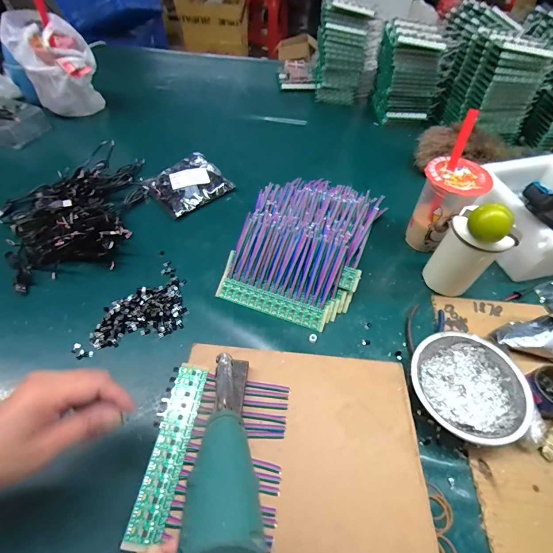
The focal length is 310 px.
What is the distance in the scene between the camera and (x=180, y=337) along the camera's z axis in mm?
424

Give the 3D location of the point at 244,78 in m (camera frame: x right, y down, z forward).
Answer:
(-0.087, -0.544, 0.854)

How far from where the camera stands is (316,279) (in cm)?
45.4

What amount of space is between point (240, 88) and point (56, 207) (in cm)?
55.0

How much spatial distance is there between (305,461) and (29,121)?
32.02 inches

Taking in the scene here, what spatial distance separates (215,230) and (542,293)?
1.622ft

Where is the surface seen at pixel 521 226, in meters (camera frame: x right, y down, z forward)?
(0.366, -0.074, 0.464)

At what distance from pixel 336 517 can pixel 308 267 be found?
291 mm

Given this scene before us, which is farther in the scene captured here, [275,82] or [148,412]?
[275,82]

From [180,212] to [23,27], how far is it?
0.517 metres

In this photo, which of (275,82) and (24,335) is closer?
(24,335)

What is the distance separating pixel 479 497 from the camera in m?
0.329

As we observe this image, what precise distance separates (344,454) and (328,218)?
0.309m

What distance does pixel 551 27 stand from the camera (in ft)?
2.299

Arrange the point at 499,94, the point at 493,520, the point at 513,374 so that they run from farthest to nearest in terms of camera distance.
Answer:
the point at 499,94 → the point at 513,374 → the point at 493,520

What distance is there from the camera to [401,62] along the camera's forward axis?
66.3 centimetres

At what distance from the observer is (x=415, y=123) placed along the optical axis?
30.25 inches

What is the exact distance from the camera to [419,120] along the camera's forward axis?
0.762 meters

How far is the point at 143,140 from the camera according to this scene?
725mm

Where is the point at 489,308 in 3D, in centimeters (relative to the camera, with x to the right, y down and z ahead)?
(32.0, 4.8, 46.8)

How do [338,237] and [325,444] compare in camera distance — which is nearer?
[325,444]

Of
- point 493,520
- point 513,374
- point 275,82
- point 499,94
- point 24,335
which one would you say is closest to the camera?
point 493,520

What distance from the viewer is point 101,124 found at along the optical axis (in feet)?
2.394
